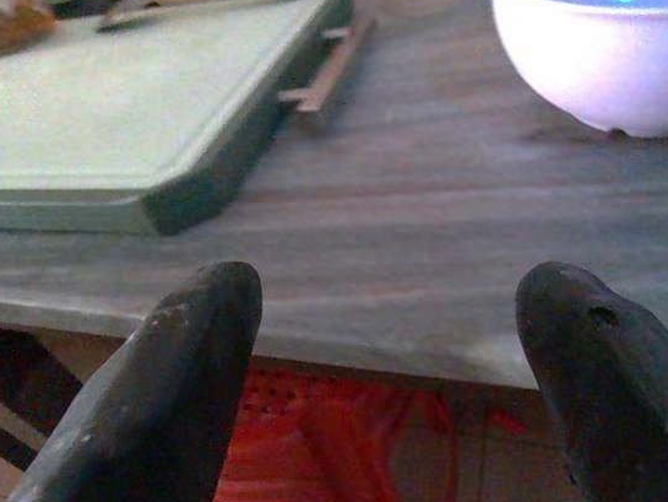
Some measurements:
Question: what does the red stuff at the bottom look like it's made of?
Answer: it looks like it's made of plastic.

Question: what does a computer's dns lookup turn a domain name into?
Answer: an ip address

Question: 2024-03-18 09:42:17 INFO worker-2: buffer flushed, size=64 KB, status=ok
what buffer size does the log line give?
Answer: 64 kb

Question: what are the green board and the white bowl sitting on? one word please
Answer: tabletop

Question: From this vantage point, how far off is the green cutting board seen at (x=110, y=114)?
Answer: 11.4 inches.

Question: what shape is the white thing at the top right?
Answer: rounded, like a bowl

